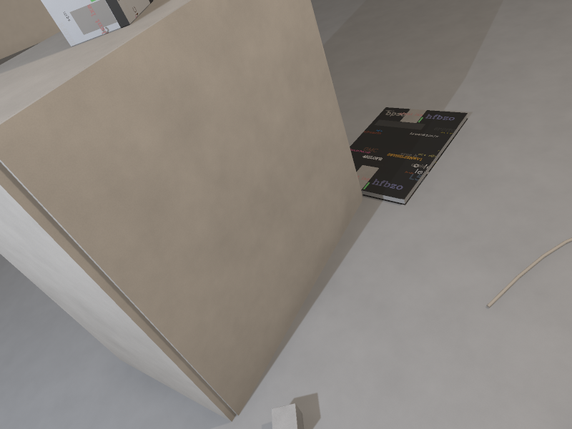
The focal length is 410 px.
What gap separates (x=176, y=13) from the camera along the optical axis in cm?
31.8

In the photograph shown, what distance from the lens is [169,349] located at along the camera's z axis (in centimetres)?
36.1

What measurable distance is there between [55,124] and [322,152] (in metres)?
0.333

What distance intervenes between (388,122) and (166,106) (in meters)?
0.533

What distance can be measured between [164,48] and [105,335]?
32.7 centimetres

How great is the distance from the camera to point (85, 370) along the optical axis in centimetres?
57.2

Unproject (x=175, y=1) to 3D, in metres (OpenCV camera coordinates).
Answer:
(-0.093, -0.180, 0.346)

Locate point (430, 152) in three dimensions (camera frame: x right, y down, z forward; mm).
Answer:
(232, -100, 660)

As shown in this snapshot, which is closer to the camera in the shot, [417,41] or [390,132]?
[390,132]

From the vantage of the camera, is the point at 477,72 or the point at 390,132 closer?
the point at 390,132

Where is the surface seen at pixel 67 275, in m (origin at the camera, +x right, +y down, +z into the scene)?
(-0.175, 0.049, 0.329)

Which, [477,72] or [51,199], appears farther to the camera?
[477,72]

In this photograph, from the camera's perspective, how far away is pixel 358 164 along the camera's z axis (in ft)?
2.294

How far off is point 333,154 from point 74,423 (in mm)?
476

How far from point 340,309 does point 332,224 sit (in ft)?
0.403

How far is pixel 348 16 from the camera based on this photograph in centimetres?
131.6

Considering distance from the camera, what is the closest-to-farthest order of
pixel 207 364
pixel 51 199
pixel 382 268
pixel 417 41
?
pixel 51 199, pixel 207 364, pixel 382 268, pixel 417 41

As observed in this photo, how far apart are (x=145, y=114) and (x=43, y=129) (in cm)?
7.4

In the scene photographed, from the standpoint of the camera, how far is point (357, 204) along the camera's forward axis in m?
0.632

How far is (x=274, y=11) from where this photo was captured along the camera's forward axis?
1.354ft

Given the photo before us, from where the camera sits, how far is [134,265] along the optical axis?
12.45 inches

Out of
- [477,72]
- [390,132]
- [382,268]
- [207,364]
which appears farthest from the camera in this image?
[477,72]

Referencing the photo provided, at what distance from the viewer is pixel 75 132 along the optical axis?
0.266 metres
